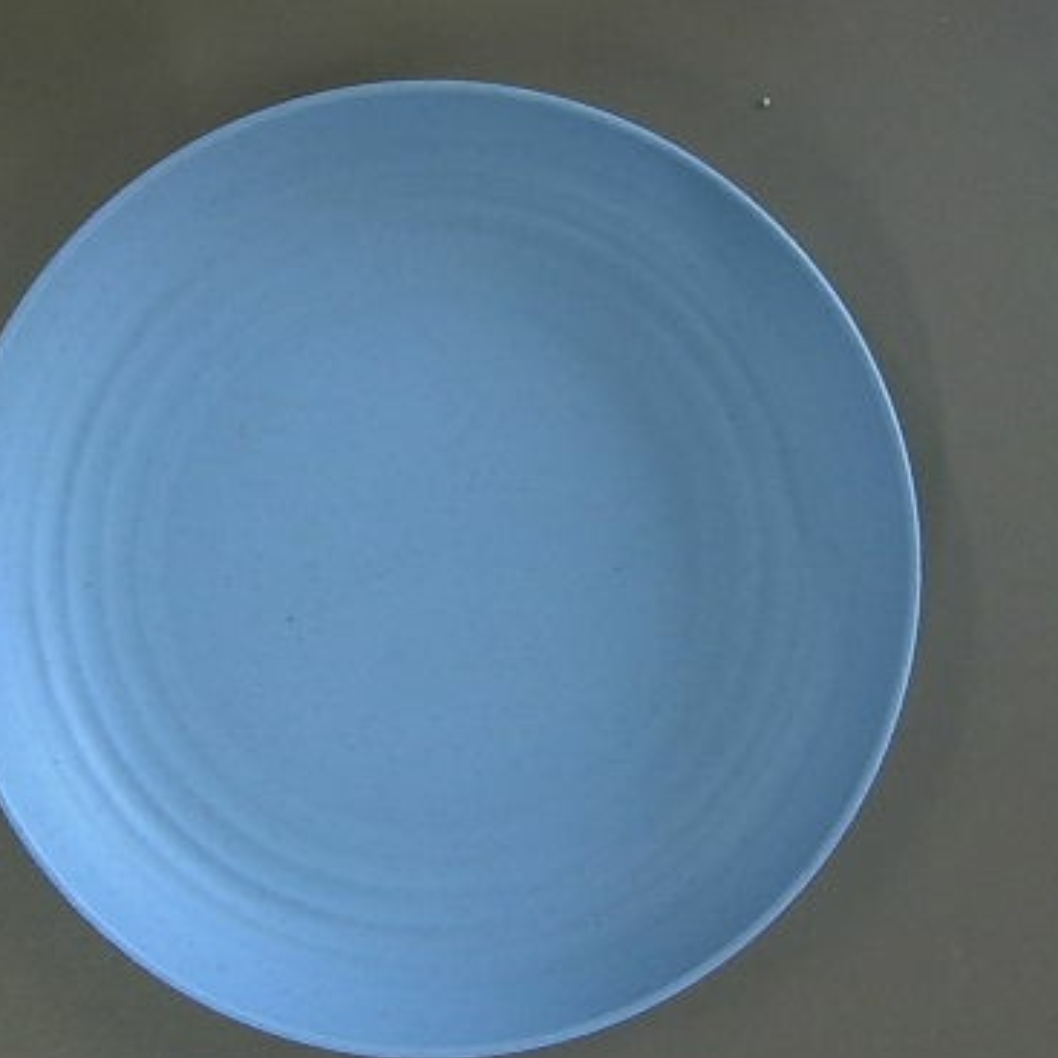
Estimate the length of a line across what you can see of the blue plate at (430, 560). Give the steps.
Real size ≈ 23.3 cm
Opposite edges: (430, 82), (430, 1056)
Apparent size = 1056 - 82 = 974 px
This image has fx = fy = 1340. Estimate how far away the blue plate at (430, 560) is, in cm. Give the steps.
Depth = focal length · real size / apparent size = 1340 · 23.3 / 974 = 32.1 cm
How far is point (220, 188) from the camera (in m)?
0.315
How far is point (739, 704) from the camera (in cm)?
33.1
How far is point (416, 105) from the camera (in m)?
0.316
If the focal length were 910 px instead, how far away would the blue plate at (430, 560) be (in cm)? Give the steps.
Depth = focal length · real size / apparent size = 910 · 23.3 / 974 = 21.8 cm
